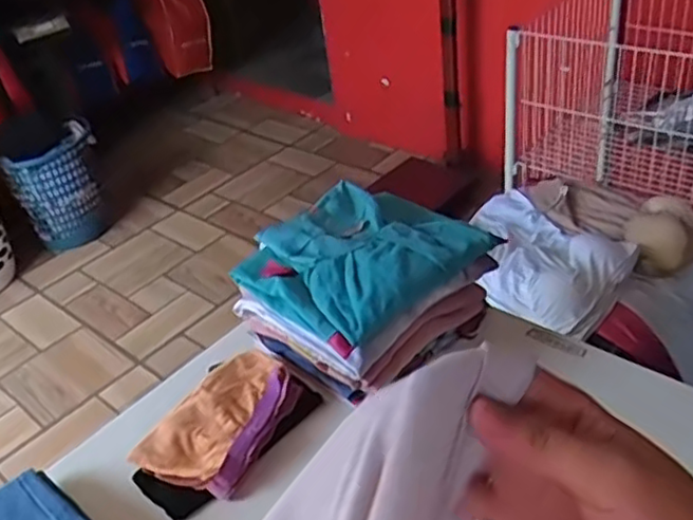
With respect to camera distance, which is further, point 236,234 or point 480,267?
point 236,234

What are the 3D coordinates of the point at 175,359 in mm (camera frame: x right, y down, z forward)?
(-504, 295, 2091)

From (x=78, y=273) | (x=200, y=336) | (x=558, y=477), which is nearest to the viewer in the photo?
(x=558, y=477)

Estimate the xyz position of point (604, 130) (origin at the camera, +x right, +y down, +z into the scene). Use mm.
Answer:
(623, -312, 1688)

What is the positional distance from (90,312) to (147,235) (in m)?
0.478

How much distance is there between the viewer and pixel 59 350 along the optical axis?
2192mm

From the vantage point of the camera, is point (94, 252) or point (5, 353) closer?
point (5, 353)

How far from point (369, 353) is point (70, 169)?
6.741ft

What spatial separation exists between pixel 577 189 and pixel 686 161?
35.4cm

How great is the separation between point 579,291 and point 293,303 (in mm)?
664

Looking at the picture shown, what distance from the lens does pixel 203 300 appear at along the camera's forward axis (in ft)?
7.458

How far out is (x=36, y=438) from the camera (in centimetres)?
190.7

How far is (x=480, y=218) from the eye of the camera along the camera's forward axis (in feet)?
5.141

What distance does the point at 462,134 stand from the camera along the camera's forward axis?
2.601 metres

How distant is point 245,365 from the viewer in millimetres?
854

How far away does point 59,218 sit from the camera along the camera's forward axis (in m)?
2.580

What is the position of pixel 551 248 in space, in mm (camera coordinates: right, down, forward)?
(415, -22, 1414)

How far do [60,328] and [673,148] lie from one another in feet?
6.103

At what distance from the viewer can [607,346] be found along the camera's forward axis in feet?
4.110

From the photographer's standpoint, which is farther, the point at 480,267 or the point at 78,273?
the point at 78,273

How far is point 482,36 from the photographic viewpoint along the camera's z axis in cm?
219.1

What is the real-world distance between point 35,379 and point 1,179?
0.754 metres

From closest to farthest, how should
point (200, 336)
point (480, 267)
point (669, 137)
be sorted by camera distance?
1. point (480, 267)
2. point (669, 137)
3. point (200, 336)
